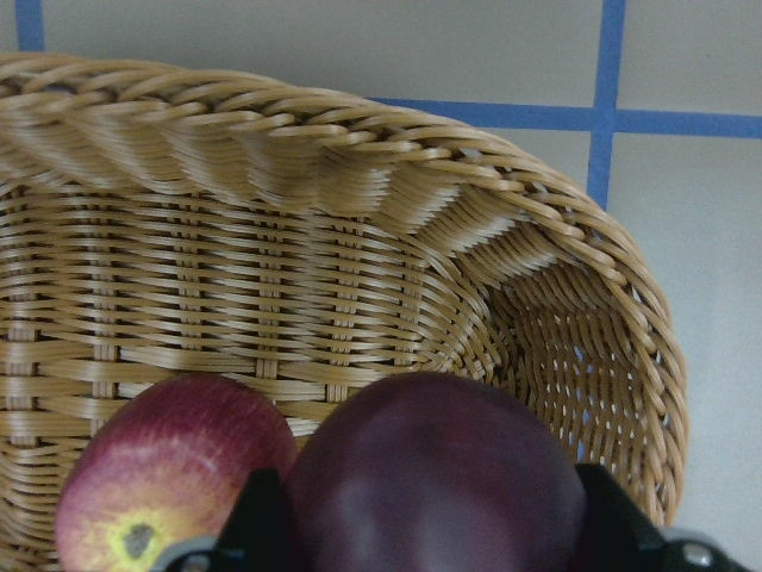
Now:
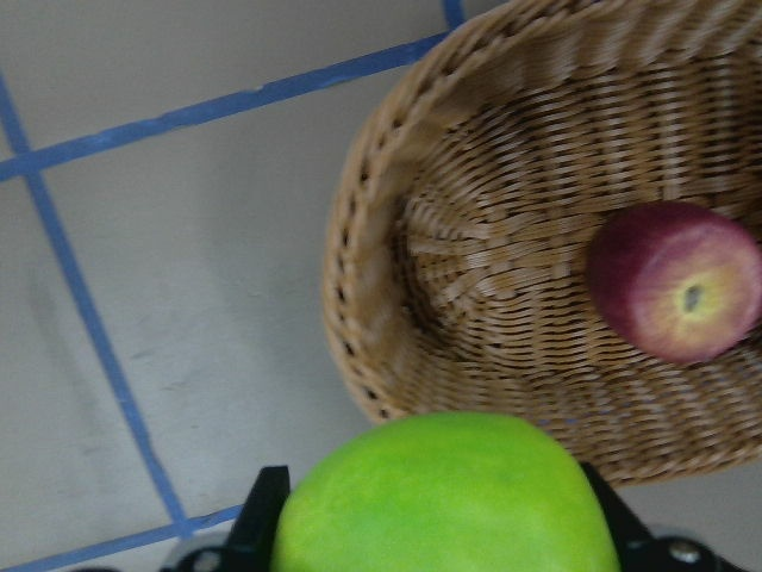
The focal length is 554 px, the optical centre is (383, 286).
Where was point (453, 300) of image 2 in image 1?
out of view
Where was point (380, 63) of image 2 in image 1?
out of view
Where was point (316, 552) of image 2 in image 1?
out of view
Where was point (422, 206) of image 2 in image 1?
out of view
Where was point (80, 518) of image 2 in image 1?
out of view
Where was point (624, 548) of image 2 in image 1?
on the gripper
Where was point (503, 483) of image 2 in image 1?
out of view
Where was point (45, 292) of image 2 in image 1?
out of view
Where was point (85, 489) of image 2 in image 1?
out of view
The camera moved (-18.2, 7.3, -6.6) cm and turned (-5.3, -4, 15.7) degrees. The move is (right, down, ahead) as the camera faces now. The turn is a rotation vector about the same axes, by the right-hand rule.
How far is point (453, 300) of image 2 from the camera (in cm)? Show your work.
In image 1: out of view, so can't triangulate
Estimated depth ≈ 31.1 cm
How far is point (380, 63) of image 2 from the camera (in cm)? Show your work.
In image 1: out of view, so can't triangulate
Estimated depth ≈ 28.7 cm
